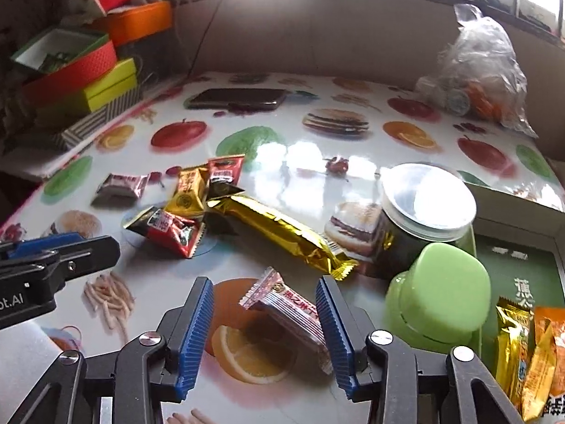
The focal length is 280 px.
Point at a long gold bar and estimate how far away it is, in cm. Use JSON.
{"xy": [282, 232], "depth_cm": 20.8}
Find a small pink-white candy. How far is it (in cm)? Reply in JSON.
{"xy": [290, 309], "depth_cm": 16.2}
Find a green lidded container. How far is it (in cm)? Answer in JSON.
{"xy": [439, 297], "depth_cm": 10.8}
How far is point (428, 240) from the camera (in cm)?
15.0
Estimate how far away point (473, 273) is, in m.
0.11
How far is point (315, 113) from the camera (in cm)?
40.1
